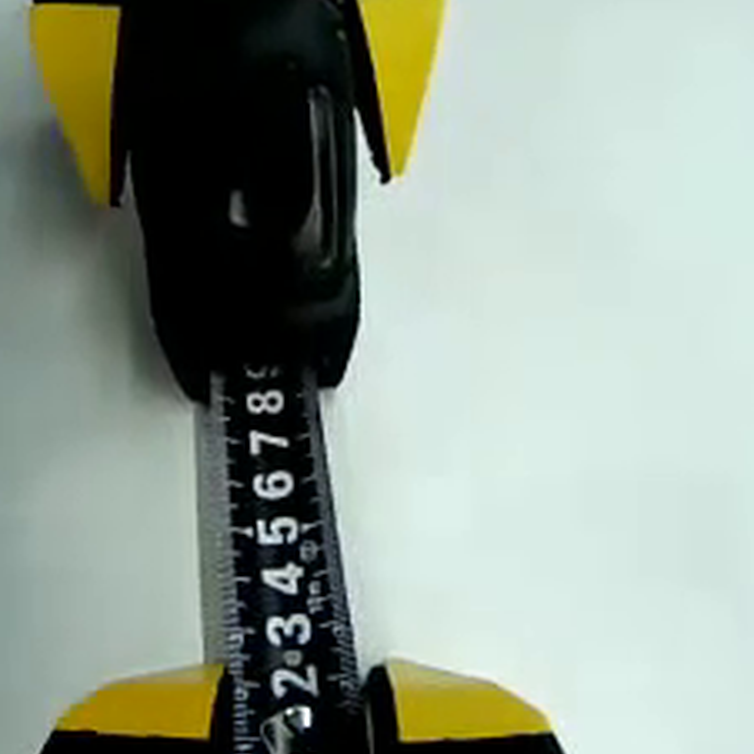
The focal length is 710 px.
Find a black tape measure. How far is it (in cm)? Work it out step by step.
Position in the image: (291, 618)
Edge pixels: (223, 587), (340, 578)
Size in the image = sqrt((340 - 223)**2 + (587 - 578)**2) = 117 px
True size ~ 2.1 cm
Distance = focal length * true size / size in the image = 710 * 2.1 / 117 = 12.7 cm
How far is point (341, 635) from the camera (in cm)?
11.9
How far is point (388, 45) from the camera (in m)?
0.15
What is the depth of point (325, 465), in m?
0.14
